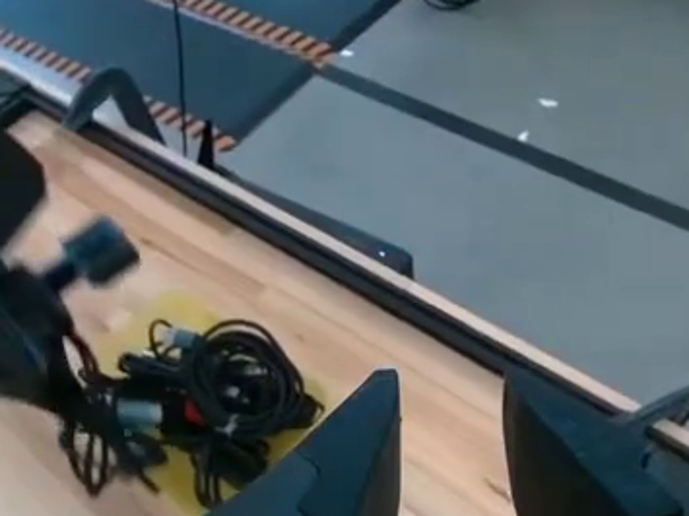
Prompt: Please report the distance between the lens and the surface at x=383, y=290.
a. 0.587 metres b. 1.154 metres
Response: a

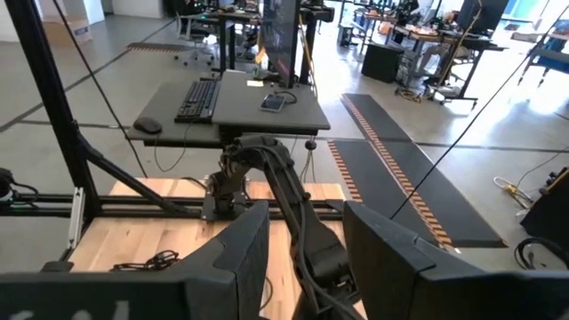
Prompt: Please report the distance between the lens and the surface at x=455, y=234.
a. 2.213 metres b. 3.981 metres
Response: a

